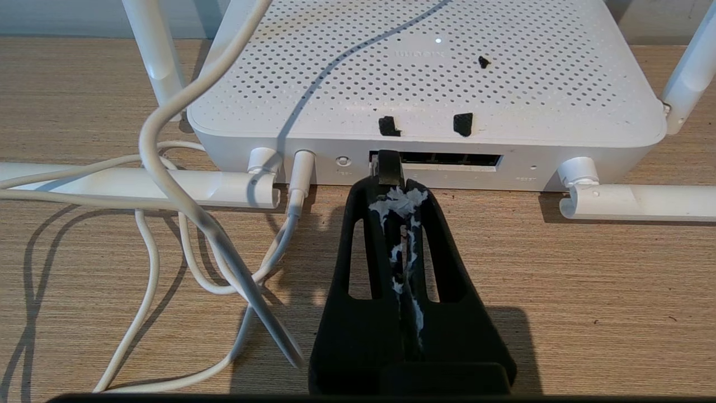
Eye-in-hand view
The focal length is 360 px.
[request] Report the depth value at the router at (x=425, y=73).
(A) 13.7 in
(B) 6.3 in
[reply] (B)
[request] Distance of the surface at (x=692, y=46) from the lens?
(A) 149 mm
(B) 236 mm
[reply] (A)
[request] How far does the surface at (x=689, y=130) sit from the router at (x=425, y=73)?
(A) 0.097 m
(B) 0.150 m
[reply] (B)
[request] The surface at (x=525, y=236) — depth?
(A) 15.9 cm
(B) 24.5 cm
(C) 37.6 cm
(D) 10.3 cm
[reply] (A)
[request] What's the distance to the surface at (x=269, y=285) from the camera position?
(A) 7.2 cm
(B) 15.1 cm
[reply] (B)
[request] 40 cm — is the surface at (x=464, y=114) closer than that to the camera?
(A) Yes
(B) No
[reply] (A)
